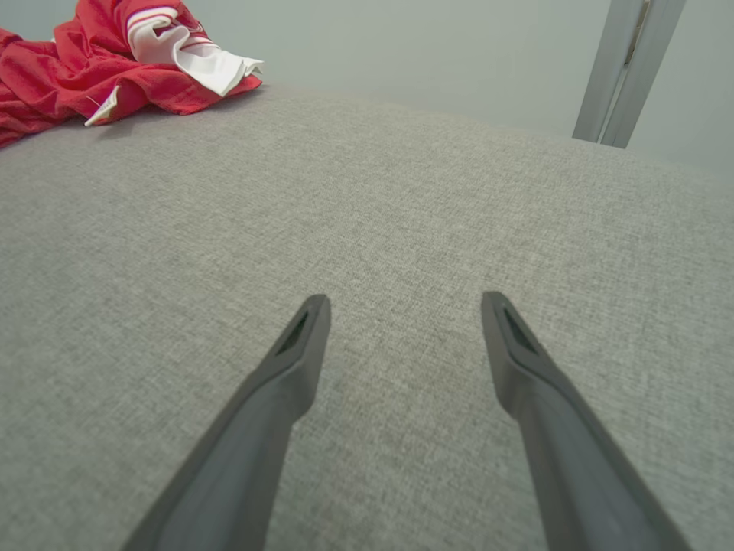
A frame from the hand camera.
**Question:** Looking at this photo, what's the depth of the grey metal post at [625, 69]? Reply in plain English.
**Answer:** Roughly 45.1 centimetres from the viewpoint.

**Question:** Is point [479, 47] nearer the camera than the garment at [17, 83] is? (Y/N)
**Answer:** N

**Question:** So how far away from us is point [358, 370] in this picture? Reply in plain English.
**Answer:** Close to 11.6 centimetres.

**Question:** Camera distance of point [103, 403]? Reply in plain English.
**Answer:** It's about 11.6 centimetres away.

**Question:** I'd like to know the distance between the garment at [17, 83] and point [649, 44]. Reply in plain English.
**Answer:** Approximately 63.0 centimetres.

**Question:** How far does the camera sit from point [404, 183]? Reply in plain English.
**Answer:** The depth is 19.9 centimetres.

